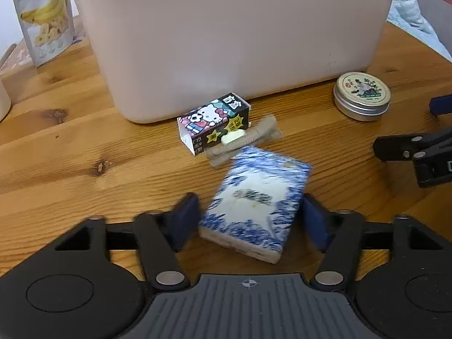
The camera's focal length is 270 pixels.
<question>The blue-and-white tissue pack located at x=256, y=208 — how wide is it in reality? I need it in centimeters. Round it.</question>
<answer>4 centimeters</answer>
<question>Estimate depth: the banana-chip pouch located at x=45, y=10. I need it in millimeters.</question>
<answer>285 millimeters</answer>
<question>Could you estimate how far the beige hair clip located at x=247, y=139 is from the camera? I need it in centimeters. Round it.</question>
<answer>20 centimeters</answer>
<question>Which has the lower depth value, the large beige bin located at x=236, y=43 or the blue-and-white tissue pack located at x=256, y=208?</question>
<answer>the blue-and-white tissue pack</answer>
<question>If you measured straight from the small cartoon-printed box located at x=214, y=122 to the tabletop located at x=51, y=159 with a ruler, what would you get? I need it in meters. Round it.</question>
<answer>0.15 meters</answer>
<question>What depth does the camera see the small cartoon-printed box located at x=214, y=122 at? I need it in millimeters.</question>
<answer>188 millimeters</answer>
